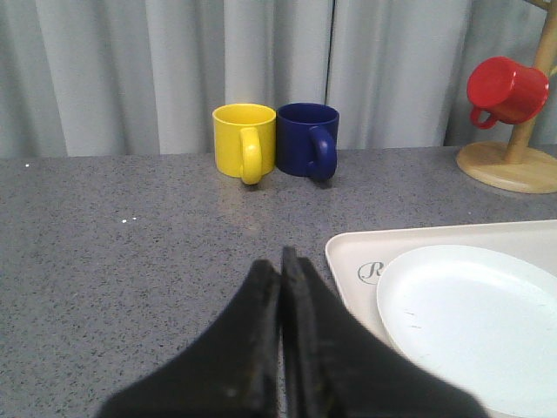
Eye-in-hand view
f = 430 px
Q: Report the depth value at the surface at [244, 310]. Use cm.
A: 8.9 cm
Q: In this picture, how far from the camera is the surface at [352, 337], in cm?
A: 7.7 cm
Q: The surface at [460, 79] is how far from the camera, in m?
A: 0.674 m
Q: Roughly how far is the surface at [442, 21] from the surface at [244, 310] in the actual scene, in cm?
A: 62.1 cm
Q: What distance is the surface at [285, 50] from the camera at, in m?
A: 0.622 m
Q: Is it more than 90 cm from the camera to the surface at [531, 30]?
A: no
